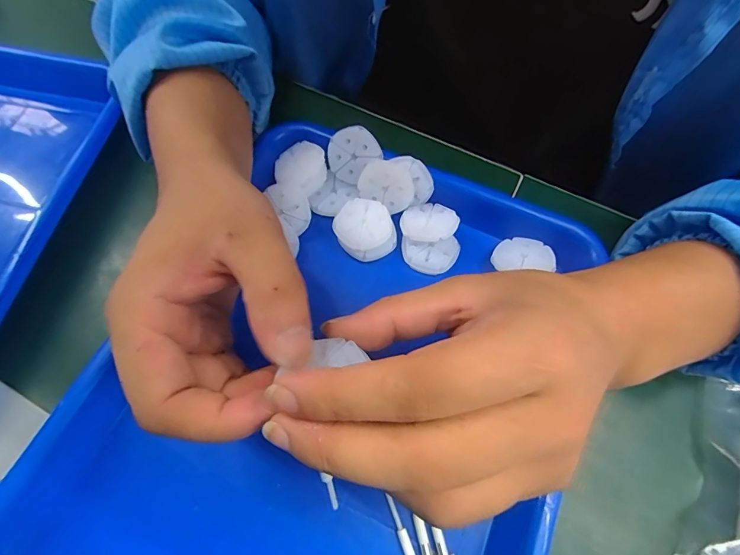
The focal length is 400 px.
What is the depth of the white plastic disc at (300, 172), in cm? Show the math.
Opposite edges: (307, 141), (307, 197)
Real size ≈ 3.9 cm
Size in the image = 197 − 141 = 56 px
Depth = focal length × real size ÷ size in the image = 400 × 3.9 ÷ 56 = 27.9 cm
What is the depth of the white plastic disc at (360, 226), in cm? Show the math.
Opposite edges: (365, 198), (365, 262)
Real size ≈ 4.2 cm
Size in the image = 262 − 198 = 64 px
Depth = focal length × real size ÷ size in the image = 400 × 4.2 ÷ 64 = 26.2 cm
